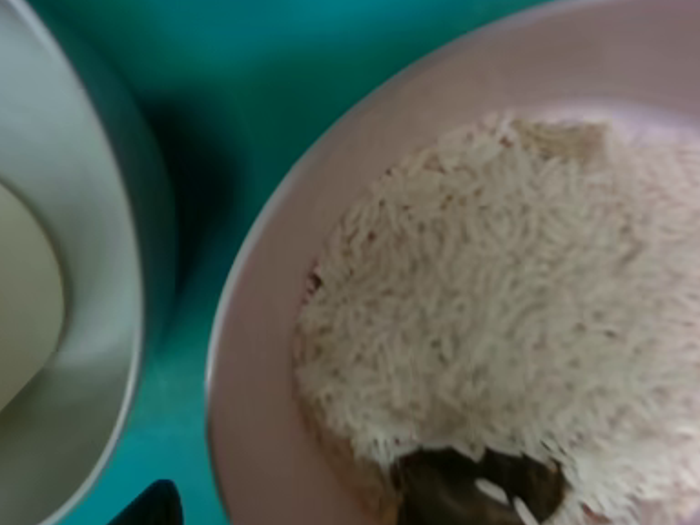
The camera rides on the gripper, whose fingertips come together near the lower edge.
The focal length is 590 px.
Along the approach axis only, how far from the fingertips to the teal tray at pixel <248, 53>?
~5.9cm.
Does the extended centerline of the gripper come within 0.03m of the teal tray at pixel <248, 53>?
No.
